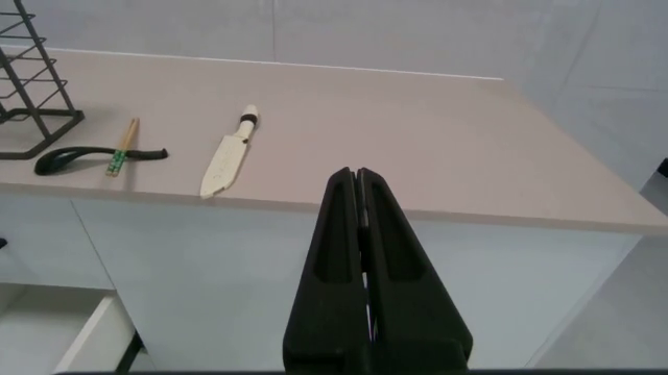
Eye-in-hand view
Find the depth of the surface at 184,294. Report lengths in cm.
63.0
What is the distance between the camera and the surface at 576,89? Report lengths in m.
1.017
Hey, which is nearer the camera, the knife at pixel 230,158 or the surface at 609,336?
knife at pixel 230,158
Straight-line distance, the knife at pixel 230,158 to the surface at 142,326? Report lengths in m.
0.459
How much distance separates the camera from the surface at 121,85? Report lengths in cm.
66.2
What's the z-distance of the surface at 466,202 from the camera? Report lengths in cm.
46.2
